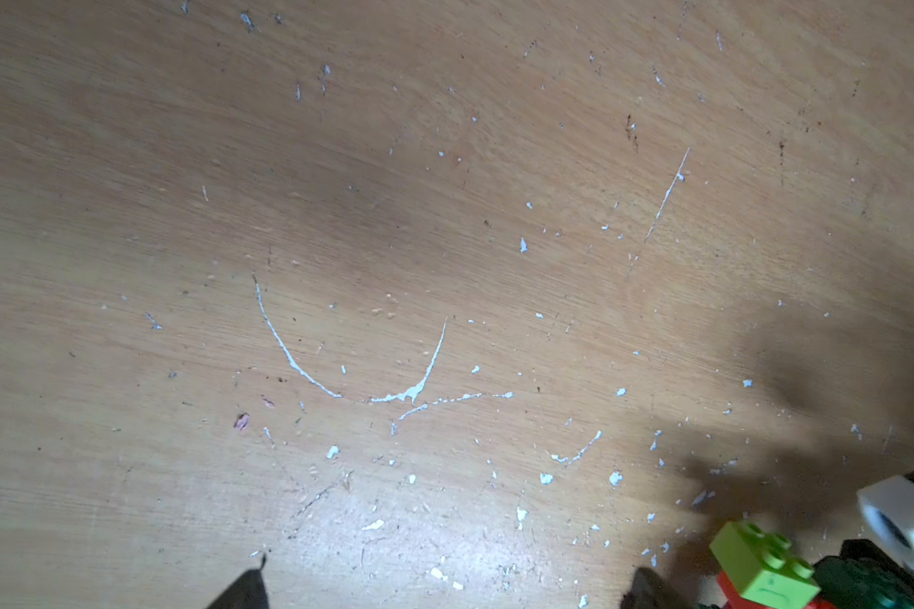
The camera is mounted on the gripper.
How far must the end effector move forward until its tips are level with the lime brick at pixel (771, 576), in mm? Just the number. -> 78
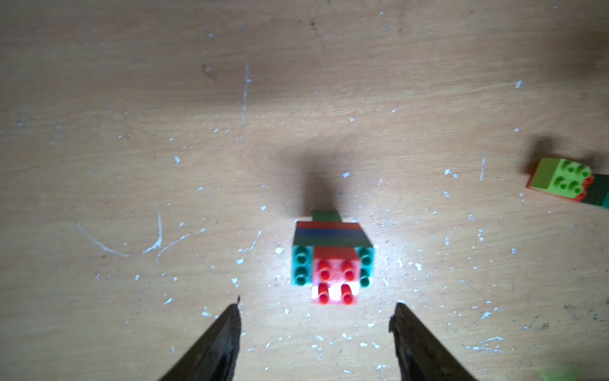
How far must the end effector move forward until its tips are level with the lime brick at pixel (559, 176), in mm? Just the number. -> 138
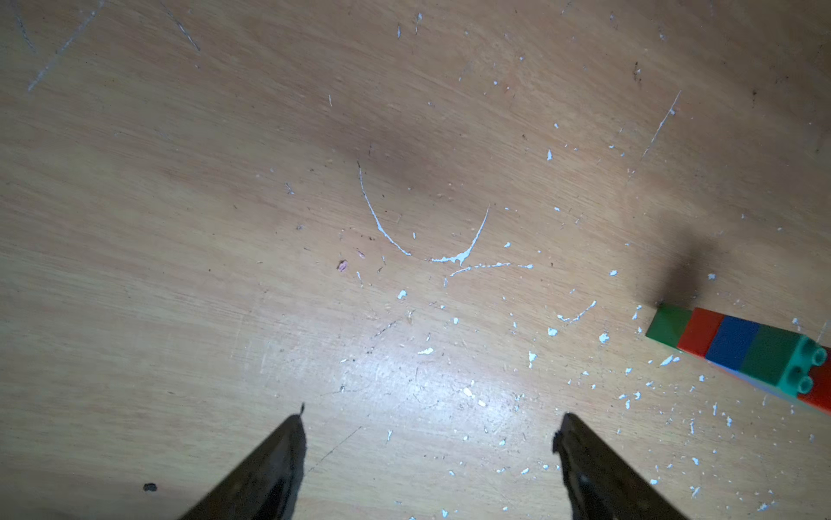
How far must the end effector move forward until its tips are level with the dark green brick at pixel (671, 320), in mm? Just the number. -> 134
